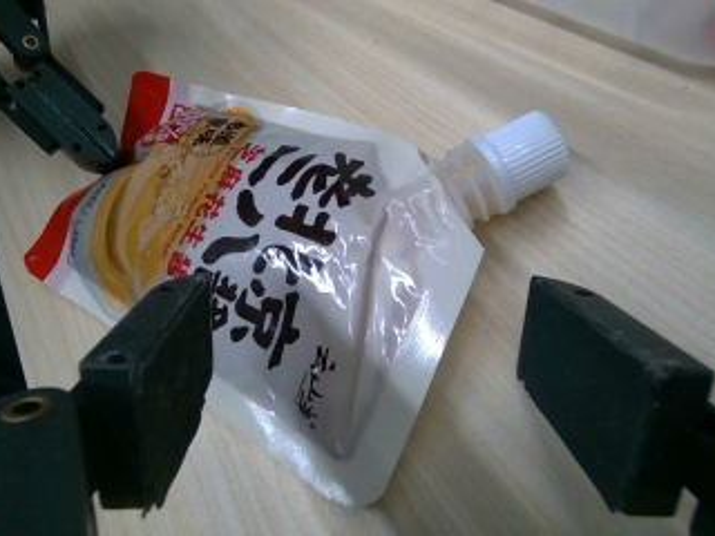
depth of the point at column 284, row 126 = 158 millimetres
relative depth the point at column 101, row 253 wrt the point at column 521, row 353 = 41 millimetres
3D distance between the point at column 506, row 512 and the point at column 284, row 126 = 124 millimetres
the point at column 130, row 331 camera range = 70 millimetres
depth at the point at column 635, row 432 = 64 millimetres
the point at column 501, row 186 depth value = 115 millimetres
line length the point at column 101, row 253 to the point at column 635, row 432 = 145 millimetres
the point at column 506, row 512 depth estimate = 98 millimetres
